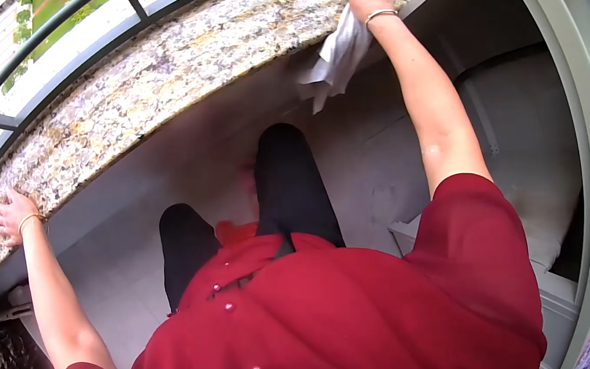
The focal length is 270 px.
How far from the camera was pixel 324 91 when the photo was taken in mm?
591

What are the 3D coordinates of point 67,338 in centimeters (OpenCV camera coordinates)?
(-25.1, 18.0, 18.5)

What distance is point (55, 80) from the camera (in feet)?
0.92

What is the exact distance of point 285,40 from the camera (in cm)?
38.9

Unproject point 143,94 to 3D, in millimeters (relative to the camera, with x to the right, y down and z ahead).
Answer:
(-227, -145, 351)

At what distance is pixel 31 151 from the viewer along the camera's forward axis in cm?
30.2

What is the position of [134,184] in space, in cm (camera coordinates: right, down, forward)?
(-61.5, -0.7, 90.7)

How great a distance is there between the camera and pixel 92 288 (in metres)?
0.89

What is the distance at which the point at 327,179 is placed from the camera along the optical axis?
1.17 meters

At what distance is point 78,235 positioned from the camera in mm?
840

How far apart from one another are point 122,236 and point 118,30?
0.90 meters

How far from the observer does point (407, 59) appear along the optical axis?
319mm

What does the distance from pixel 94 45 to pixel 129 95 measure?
0.366 feet

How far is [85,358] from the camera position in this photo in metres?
0.18

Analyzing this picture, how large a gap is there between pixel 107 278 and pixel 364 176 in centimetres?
122.0

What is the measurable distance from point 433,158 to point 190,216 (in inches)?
23.15
